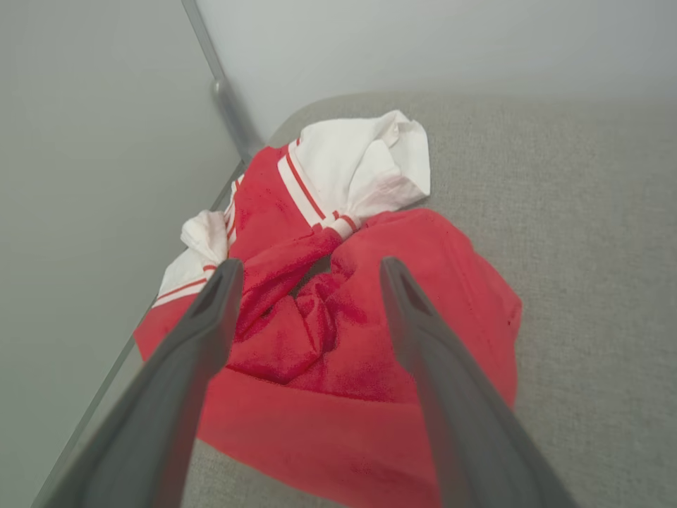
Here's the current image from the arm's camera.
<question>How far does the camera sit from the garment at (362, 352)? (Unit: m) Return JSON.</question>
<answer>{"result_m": 0.148}</answer>
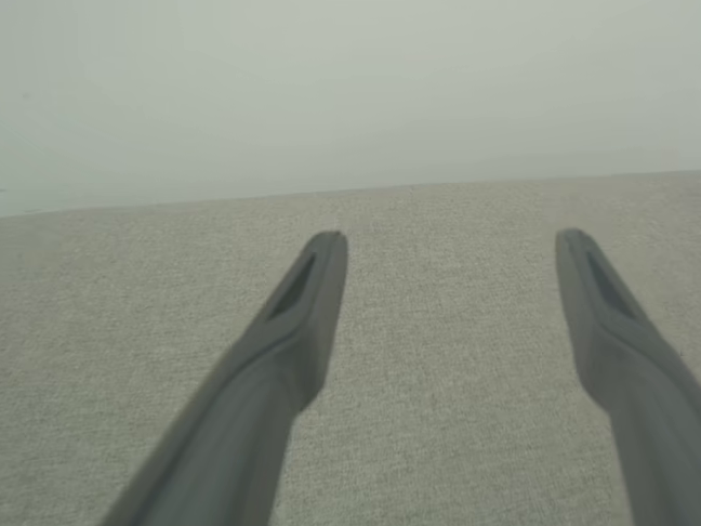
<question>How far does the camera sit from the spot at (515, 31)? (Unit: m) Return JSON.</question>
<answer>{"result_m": 0.555}</answer>
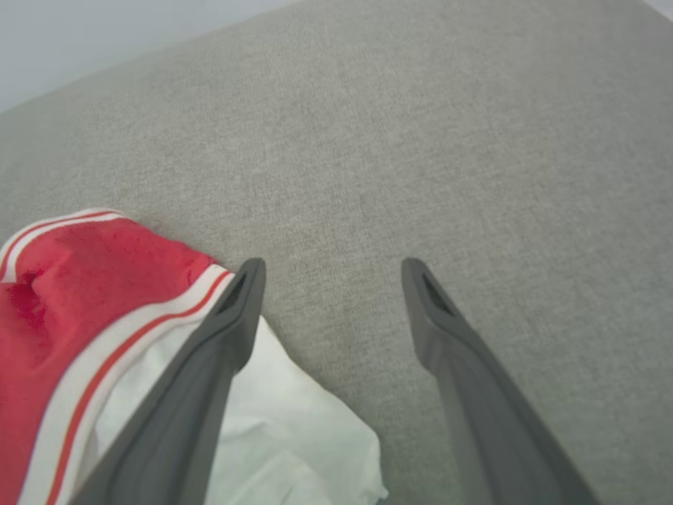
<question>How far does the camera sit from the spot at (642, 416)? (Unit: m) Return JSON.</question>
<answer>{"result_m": 0.130}</answer>
